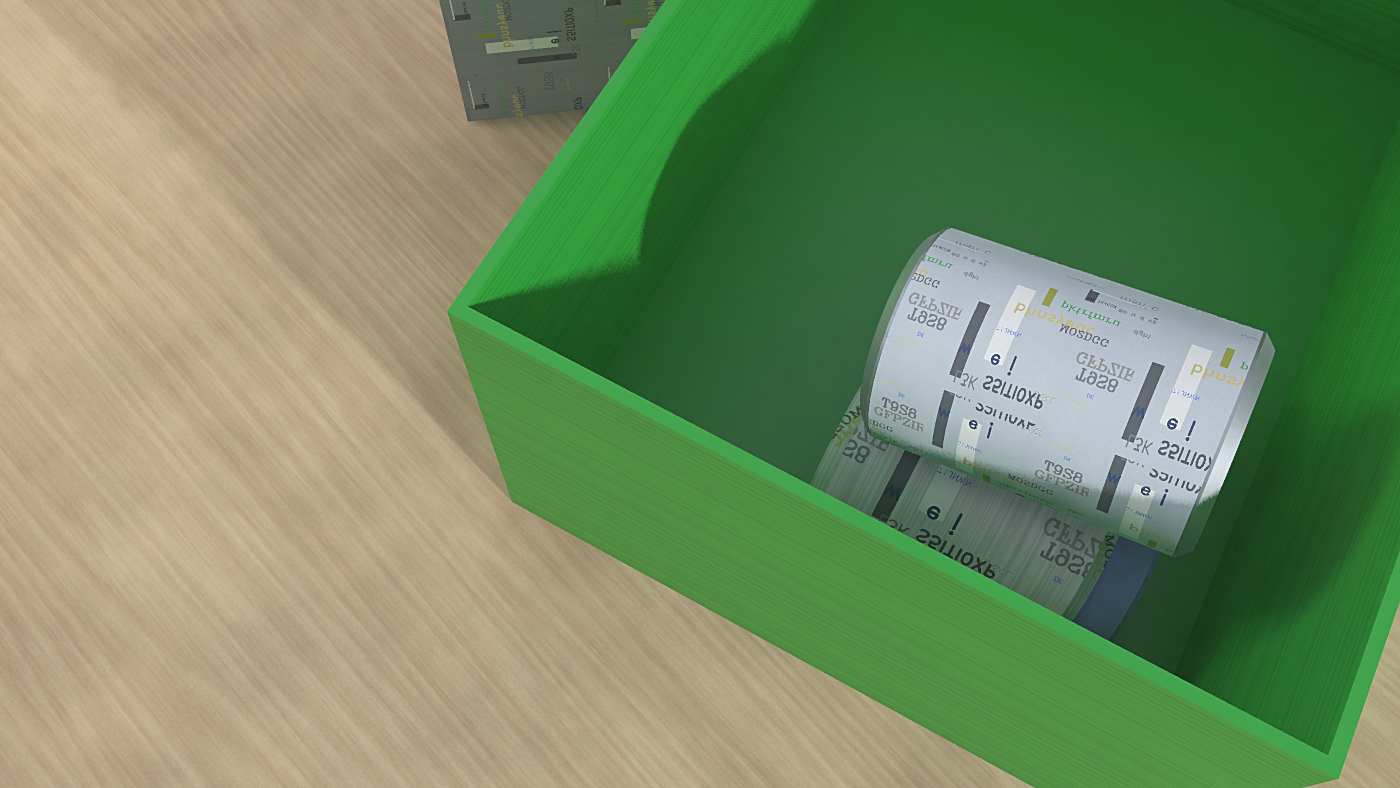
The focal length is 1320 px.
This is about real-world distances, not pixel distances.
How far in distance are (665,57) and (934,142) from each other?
0.204 meters

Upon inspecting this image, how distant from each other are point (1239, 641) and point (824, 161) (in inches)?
10.50

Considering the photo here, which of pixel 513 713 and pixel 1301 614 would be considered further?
pixel 513 713

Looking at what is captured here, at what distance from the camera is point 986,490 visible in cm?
45.6

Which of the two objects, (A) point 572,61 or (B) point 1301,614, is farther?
(A) point 572,61

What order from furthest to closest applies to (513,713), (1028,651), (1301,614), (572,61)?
(572,61) → (513,713) → (1301,614) → (1028,651)

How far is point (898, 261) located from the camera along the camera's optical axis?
0.568m

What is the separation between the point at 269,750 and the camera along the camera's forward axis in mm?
485

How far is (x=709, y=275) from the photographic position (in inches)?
22.16

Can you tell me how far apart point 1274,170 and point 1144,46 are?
8.3 centimetres

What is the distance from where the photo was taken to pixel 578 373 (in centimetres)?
36.2

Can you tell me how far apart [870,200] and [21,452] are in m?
0.366

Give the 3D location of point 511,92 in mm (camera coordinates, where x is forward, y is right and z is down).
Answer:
(578, -82, -132)

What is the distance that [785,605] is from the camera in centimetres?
44.9

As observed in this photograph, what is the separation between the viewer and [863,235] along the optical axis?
1.878 ft

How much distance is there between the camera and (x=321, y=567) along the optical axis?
0.513 m

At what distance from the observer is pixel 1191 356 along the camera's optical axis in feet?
1.249

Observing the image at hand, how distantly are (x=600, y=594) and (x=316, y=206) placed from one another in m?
0.214

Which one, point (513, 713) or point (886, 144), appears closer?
point (513, 713)

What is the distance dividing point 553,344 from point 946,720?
0.193m

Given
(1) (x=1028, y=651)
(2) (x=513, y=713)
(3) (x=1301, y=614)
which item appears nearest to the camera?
(1) (x=1028, y=651)

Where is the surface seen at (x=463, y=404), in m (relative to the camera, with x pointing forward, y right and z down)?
(0.540, -0.097, 0.004)

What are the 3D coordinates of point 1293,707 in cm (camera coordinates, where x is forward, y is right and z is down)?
(36.5, 16.4, 8.7)
